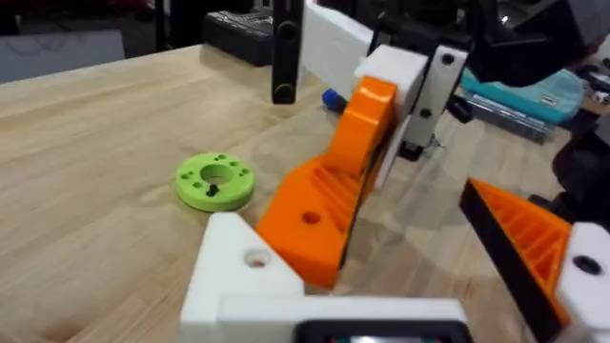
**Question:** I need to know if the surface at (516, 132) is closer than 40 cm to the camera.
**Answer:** No.

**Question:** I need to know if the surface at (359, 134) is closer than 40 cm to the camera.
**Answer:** Yes.

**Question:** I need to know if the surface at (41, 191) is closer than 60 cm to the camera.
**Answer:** Yes.

